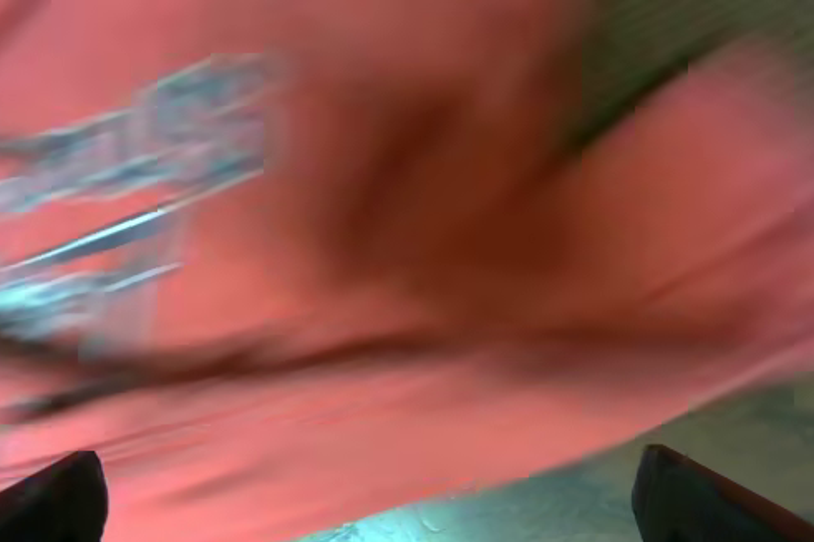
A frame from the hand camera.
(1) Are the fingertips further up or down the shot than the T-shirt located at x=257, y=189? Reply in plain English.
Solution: In the shot, the fingertips appear further down.
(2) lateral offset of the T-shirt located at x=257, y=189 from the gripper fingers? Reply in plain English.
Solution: Something like 1.7 inches to the left.
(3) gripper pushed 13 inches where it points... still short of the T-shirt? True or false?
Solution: False.
